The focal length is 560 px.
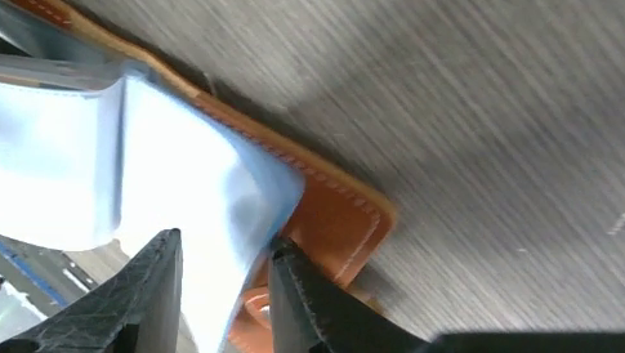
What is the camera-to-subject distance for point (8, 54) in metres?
0.138

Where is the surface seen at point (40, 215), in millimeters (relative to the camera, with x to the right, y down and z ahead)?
(-87, 13, 169)

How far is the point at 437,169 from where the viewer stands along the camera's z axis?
0.129m

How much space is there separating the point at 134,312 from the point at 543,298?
0.100m

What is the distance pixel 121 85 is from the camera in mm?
144

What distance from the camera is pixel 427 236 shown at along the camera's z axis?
14.5cm

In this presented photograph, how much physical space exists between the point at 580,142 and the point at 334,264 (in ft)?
0.218

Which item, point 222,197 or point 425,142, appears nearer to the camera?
point 425,142

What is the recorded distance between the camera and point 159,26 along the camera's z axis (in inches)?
5.38

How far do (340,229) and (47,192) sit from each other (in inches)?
3.52

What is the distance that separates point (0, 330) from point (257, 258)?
0.426 m

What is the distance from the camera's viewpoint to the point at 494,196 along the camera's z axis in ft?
0.419

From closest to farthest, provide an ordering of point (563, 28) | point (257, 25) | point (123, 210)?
point (563, 28)
point (257, 25)
point (123, 210)

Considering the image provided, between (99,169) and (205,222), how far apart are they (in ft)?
0.119

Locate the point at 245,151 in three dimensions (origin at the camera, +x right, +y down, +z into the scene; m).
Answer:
(-0.017, -0.006, 0.138)

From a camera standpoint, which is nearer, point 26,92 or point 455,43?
point 455,43

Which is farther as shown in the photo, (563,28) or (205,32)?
(205,32)

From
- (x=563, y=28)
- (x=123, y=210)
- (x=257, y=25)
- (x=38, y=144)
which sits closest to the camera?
(x=563, y=28)

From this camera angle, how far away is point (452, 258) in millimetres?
147

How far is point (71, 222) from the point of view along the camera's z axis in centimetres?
17.2

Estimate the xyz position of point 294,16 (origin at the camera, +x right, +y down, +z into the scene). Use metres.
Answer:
(-0.004, -0.034, 0.118)

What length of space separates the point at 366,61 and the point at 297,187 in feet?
0.121

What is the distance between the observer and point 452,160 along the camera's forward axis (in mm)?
126
